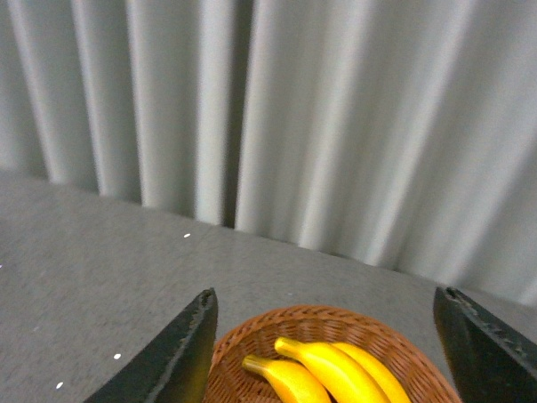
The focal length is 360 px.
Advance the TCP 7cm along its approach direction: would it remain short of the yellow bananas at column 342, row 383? yes
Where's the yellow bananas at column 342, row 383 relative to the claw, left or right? right
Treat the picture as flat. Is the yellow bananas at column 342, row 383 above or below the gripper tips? below
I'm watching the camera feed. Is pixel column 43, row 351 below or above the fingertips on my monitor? below
